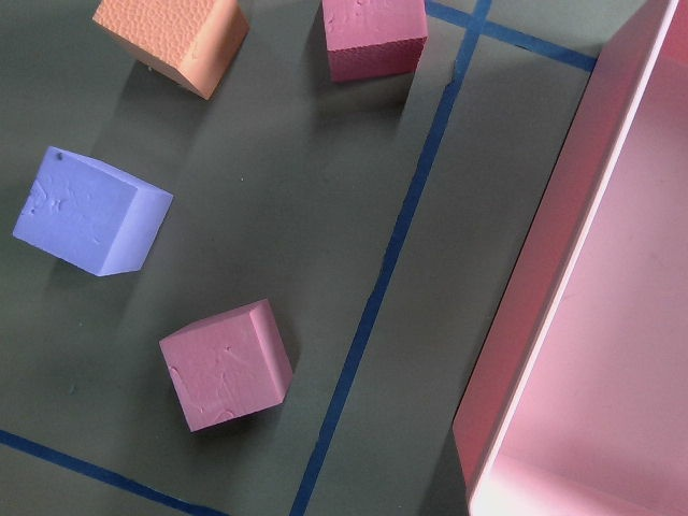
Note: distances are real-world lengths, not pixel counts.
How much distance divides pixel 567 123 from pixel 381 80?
0.438 feet

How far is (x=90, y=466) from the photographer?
14.34 inches

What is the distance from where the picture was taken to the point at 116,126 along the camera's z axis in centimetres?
35.6

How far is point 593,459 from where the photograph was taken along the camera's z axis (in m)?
0.352

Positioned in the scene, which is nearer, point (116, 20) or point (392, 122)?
point (116, 20)

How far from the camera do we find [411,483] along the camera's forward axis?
359 millimetres

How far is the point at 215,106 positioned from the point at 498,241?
0.222 m

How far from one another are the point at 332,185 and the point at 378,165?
0.036 metres

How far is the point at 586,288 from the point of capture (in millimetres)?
349

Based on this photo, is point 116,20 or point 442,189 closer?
point 116,20

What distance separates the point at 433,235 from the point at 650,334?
167 millimetres

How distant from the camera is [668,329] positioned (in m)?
0.348

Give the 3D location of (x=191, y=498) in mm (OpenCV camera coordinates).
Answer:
(-112, 177, 363)

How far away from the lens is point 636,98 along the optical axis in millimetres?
250

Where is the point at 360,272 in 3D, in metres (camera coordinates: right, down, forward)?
(0.011, 0.012, 0.355)

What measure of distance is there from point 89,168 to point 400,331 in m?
0.228

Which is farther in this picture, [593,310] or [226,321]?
[593,310]

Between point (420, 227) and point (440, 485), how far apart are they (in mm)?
187

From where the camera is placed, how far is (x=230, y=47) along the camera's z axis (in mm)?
341

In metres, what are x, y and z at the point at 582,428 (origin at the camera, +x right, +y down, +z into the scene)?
(0.168, 0.122, 0.352)

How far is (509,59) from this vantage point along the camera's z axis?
34.7 cm
